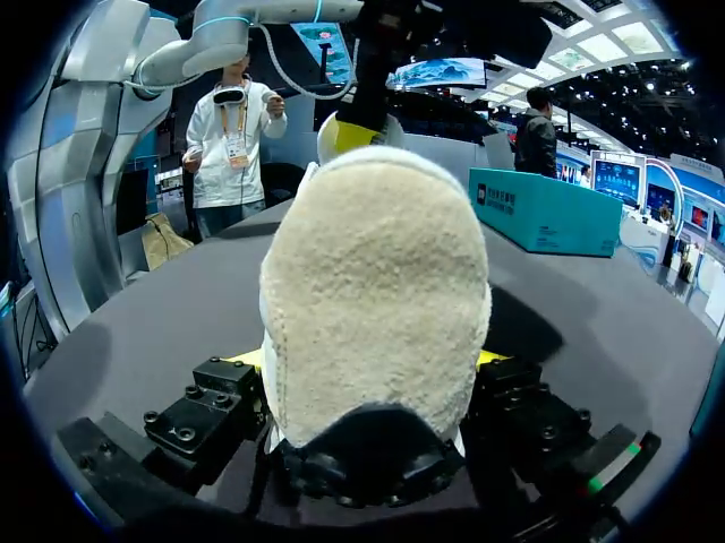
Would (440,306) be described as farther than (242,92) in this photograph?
No

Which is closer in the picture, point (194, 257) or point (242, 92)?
point (194, 257)

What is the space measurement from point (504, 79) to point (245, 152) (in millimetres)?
5248

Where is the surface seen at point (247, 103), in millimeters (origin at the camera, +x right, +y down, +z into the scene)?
(-635, -834, 949)

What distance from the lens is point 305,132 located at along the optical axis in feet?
7.65

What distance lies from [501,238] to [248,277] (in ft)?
1.50

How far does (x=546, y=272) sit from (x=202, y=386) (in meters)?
0.39

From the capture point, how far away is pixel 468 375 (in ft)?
0.20

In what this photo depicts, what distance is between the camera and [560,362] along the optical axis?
0.419 ft

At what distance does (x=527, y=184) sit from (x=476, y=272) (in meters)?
0.41

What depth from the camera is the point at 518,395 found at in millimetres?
59

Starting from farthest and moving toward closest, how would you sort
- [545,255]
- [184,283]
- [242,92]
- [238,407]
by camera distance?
1. [242,92]
2. [545,255]
3. [184,283]
4. [238,407]

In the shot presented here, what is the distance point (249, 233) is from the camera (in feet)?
1.42

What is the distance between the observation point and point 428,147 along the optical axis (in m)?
2.29

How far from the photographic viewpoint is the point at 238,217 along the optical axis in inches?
42.69

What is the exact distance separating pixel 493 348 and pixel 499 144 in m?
0.83

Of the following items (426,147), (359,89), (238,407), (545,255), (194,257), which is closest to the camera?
(238,407)

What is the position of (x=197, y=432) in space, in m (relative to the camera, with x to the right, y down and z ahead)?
(-0.043, 0.044, 0.037)

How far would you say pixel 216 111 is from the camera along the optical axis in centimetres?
85.6

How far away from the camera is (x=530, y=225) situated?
0.35 metres

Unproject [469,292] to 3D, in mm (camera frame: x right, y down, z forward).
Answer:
(28, 9, 61)

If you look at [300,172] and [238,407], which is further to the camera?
[300,172]

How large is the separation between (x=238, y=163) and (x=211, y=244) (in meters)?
0.87
